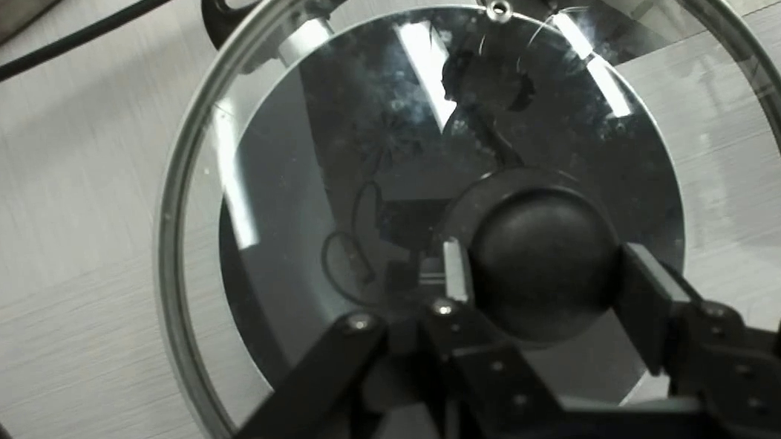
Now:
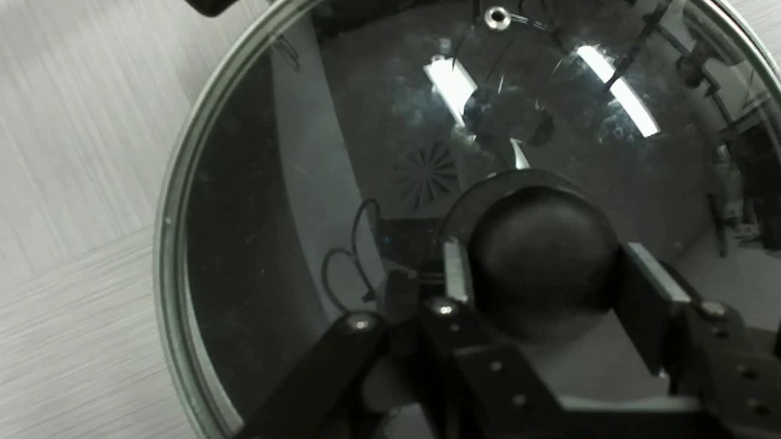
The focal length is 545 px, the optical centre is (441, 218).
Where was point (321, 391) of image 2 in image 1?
on the gripper
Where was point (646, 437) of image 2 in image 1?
on the gripper
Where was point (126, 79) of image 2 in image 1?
hidden
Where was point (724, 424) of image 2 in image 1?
on the gripper
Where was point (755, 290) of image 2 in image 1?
hidden
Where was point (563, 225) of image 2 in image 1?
moved
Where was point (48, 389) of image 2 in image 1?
[140, 338]
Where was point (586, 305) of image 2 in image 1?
moved
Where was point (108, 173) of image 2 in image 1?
hidden
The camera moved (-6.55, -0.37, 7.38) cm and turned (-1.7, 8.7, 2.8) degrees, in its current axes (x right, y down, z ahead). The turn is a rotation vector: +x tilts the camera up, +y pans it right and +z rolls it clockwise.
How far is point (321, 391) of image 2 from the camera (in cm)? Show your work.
In image 1: it moves with the camera, so can't triangulate
Estimated depth ≈ 9.7 cm
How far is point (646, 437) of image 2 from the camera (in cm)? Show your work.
In image 1: it moves with the camera, so can't triangulate
Estimated depth ≈ 9.1 cm
